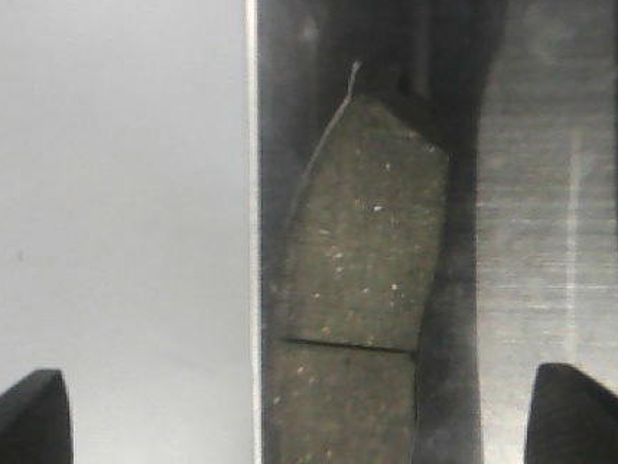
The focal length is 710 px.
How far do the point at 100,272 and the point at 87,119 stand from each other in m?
0.213

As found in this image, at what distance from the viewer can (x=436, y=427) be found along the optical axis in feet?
0.637

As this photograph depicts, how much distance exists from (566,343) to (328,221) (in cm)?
7.2

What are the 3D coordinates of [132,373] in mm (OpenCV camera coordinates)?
(-254, 204, 1024)

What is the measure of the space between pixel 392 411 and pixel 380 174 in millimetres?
63

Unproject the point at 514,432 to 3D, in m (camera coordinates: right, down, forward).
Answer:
(0.056, 0.054, 0.193)

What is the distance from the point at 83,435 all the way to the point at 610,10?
1.006 metres

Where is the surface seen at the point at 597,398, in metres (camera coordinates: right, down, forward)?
(0.040, 0.023, 0.100)

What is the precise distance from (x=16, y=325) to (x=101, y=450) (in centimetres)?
21.9

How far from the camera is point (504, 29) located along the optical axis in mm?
194

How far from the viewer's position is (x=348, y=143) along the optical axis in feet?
0.629

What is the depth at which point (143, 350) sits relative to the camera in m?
1.018

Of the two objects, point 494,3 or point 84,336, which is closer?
point 494,3

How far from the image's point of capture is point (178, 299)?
1001mm

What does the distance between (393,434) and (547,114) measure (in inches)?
3.78

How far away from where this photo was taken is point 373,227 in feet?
0.617

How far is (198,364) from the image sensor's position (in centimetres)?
100.8

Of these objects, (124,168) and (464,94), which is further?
(124,168)

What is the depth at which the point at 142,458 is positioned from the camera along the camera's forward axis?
1.034m

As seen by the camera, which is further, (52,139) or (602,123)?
(52,139)

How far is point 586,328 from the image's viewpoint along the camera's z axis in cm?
19.5
